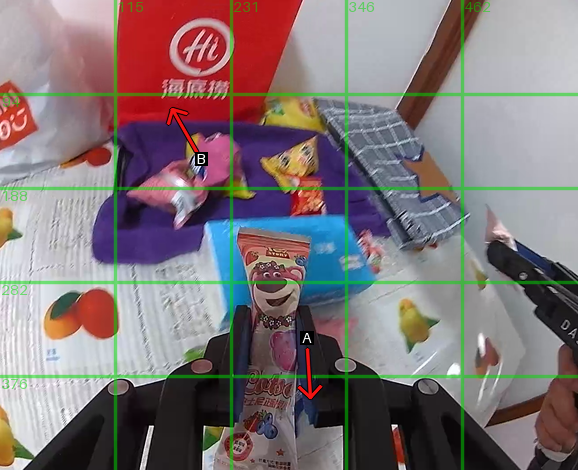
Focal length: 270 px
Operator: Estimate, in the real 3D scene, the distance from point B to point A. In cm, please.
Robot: Approx. 39.6 cm
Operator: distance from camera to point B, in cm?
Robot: Approx. 34.1 cm
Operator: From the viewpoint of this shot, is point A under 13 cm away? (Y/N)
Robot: Y
